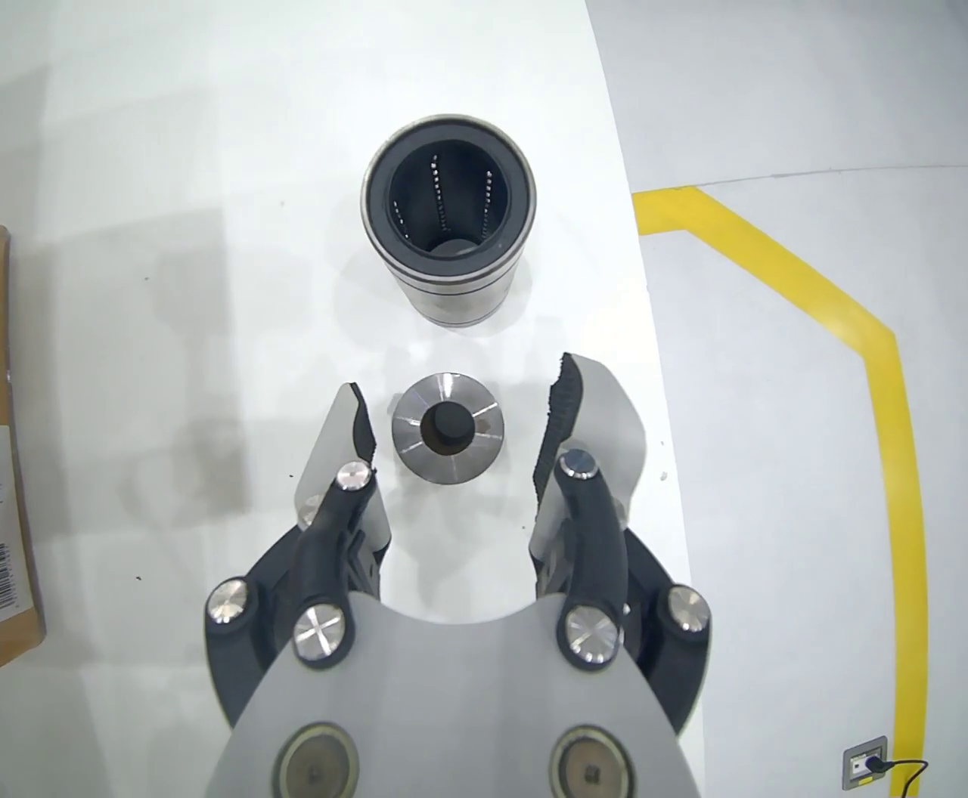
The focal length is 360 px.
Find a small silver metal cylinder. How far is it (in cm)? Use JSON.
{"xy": [448, 195], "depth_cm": 12.8}
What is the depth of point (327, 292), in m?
0.171
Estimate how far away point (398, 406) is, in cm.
13.9
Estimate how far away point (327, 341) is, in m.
0.170
